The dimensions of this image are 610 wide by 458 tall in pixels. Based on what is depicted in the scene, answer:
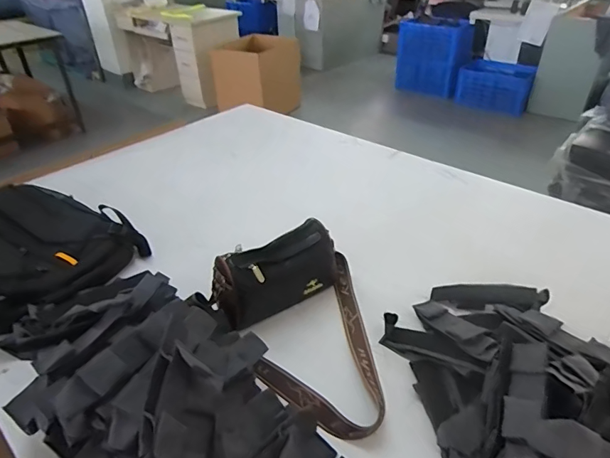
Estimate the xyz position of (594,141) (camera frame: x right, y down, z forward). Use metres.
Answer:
(1.397, -0.420, 2.057)

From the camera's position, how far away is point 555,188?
193.7 cm

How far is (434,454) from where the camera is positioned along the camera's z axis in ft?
1.97

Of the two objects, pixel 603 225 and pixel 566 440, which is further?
pixel 603 225

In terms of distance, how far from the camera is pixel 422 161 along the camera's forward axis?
4.594ft

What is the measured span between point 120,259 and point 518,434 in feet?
2.80

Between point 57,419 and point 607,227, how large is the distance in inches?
48.06

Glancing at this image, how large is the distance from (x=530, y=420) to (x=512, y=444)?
1.43 inches

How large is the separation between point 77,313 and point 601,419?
766mm

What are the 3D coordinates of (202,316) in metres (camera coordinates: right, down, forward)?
(-0.164, 0.139, 0.680)

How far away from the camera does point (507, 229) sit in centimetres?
115.8

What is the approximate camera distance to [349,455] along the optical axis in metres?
0.60

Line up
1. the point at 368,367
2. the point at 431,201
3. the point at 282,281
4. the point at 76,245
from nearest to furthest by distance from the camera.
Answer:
the point at 368,367 < the point at 282,281 < the point at 76,245 < the point at 431,201

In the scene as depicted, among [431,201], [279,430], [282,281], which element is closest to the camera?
[279,430]

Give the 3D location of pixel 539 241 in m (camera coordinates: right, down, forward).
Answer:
(0.607, 0.032, 1.105)

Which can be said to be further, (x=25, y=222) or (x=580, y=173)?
(x=580, y=173)

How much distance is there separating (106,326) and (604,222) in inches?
45.33

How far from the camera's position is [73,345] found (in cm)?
62.1

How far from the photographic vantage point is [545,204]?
1176mm

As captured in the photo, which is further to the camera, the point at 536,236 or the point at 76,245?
the point at 536,236

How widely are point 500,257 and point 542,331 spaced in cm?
41.0

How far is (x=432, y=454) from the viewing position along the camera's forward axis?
600 millimetres

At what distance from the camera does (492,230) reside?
115.8 cm
